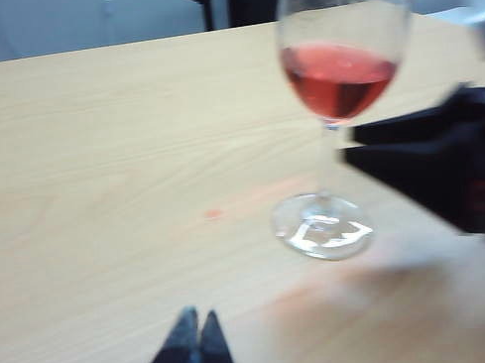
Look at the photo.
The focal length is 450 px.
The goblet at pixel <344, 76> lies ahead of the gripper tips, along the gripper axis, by 17.6 centimeters.
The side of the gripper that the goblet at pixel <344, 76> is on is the right.
